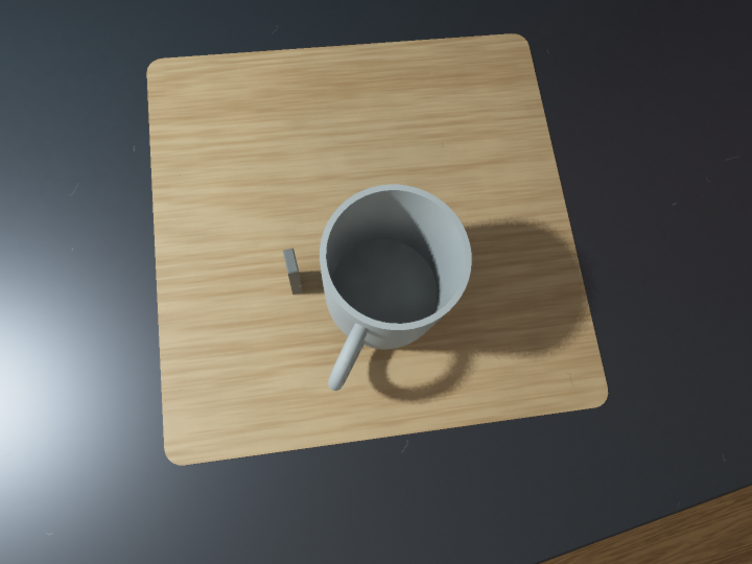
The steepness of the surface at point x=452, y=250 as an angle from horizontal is 88°.
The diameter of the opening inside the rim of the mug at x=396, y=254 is 90 millimeters.
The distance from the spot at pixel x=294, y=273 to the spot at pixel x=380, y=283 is 84 millimeters.
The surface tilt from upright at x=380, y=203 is 2°.
